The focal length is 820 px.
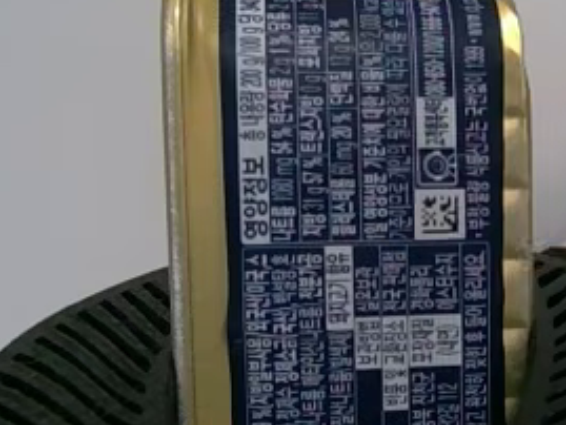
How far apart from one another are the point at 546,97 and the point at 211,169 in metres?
0.55

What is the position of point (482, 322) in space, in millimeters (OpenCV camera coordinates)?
(26, 14, 102)

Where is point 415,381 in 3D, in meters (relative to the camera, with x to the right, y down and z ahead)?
(0.017, 0.022, 0.102)

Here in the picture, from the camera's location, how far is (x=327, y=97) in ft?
0.34

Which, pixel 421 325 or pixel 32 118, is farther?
pixel 32 118

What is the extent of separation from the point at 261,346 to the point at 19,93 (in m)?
0.32

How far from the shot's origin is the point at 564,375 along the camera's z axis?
9.6cm

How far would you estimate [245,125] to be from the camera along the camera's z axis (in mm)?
102

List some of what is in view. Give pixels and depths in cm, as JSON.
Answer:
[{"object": "can", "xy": [362, 295], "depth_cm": 10.2}]

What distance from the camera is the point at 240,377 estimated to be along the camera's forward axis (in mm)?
102

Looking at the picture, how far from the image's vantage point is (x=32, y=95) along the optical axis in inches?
15.47

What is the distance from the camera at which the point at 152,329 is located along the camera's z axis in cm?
11.4

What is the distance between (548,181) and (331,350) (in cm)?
55.0

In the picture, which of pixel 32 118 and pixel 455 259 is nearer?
pixel 455 259

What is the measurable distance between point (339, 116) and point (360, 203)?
0.01m

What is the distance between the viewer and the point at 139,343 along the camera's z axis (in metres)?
0.11

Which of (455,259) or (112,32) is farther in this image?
(112,32)

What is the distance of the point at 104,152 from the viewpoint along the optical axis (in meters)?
0.41
